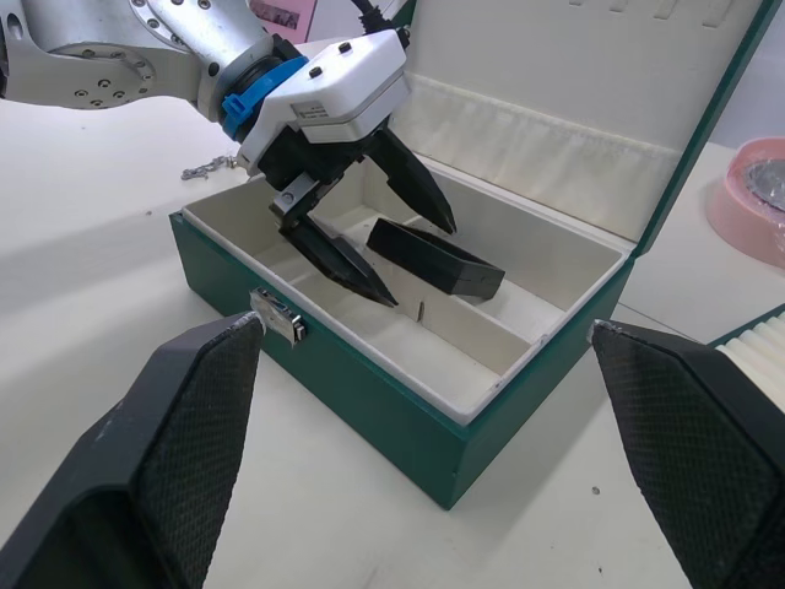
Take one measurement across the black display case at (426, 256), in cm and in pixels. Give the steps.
Actual span: about 8.8 cm
Endpoints: (373, 229), (495, 292)
Apparent span = sqrt((495 - 373)^2 + (292 - 229)^2) = 137 px
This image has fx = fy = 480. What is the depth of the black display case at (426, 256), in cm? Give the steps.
Depth = focal length * actual span / apparent span = 480 * 8.8 / 137 = 30.8 cm
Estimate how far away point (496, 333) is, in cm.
26.5
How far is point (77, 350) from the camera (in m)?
0.281
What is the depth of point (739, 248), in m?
0.402
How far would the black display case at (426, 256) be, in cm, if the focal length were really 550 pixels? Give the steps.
Depth = focal length * actual span / apparent span = 550 * 8.8 / 137 = 35.3 cm
